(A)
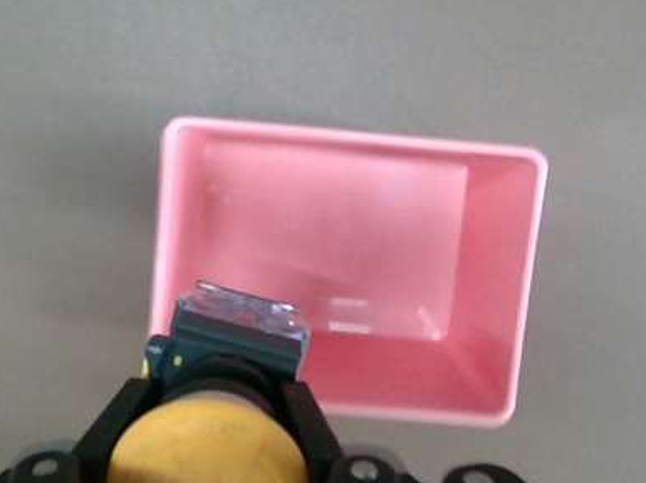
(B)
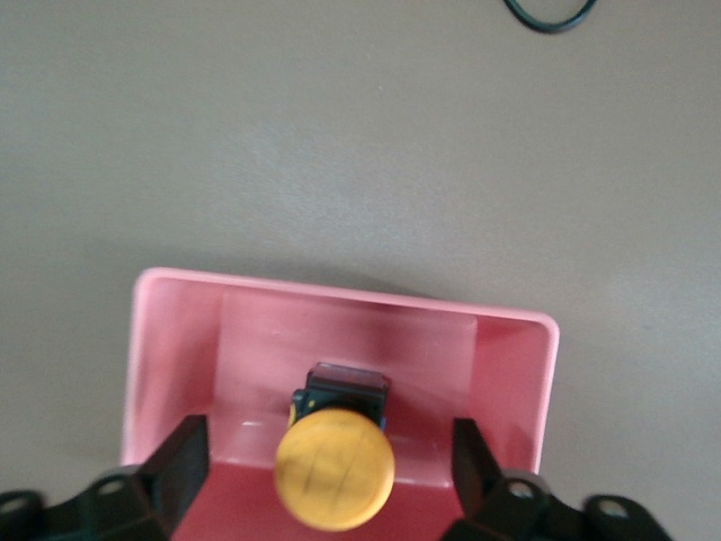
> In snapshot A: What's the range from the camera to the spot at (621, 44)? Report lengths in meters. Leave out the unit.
0.313
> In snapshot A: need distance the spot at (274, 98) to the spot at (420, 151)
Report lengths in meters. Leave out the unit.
0.073
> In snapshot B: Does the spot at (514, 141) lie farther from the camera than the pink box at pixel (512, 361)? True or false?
True.
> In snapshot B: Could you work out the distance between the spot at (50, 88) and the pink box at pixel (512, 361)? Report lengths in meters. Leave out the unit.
0.248
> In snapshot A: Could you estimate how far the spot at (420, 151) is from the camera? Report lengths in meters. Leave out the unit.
0.295
